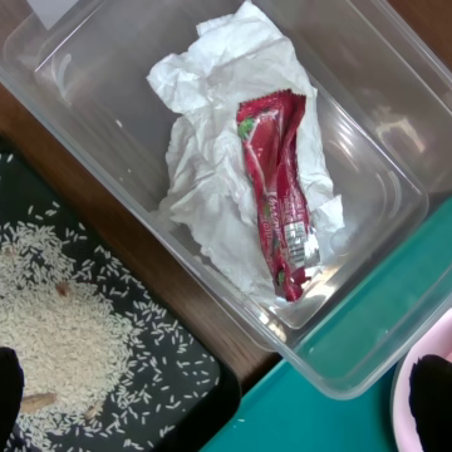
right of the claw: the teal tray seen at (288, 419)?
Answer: Yes.
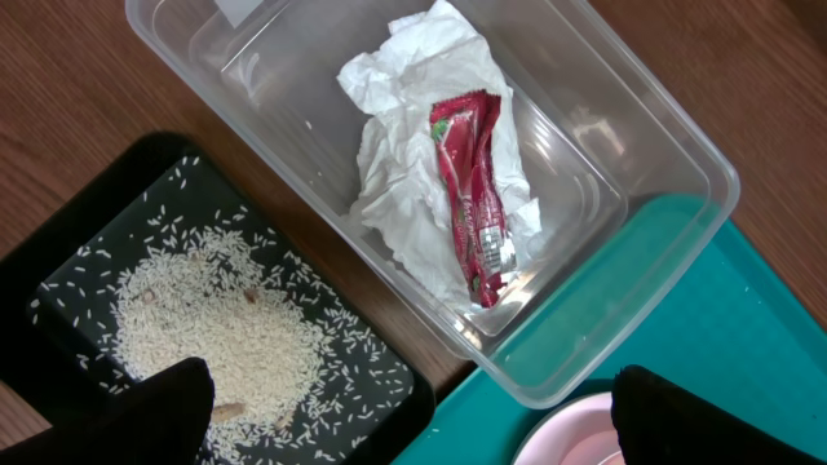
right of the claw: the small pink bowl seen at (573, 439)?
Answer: Yes.
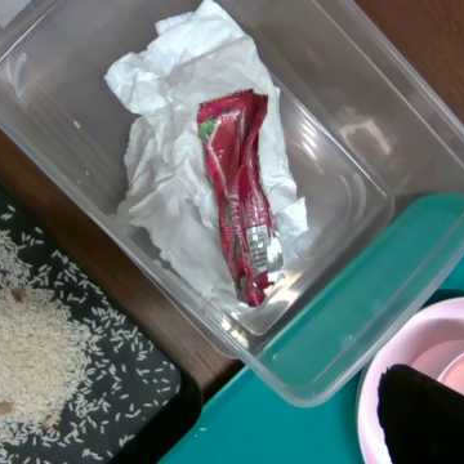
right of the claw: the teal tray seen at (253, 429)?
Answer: Yes.
